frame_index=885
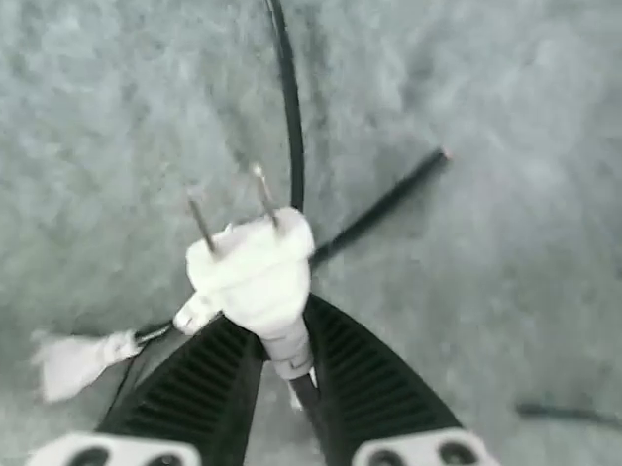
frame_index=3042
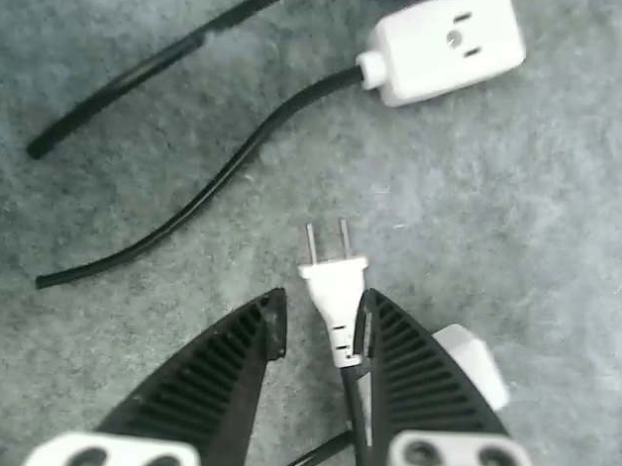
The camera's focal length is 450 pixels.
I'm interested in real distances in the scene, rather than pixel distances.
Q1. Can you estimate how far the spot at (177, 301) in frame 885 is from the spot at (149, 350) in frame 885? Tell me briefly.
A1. ~2.9 cm

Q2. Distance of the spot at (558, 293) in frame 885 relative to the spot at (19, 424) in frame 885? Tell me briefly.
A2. approx 23.8 cm

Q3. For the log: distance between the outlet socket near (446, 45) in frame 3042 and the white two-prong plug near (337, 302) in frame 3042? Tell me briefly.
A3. My estimate is 9.7 cm.

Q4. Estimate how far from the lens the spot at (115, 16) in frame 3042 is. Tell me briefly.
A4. It's roughly 14.9 cm from the lens.

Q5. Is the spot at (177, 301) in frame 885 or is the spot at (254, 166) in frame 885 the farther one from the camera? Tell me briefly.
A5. The spot at (177, 301) in frame 885, I'd say.

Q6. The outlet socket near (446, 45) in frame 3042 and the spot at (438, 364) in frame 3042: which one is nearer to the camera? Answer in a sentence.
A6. It looks like the spot at (438, 364) in frame 3042 is nearer.

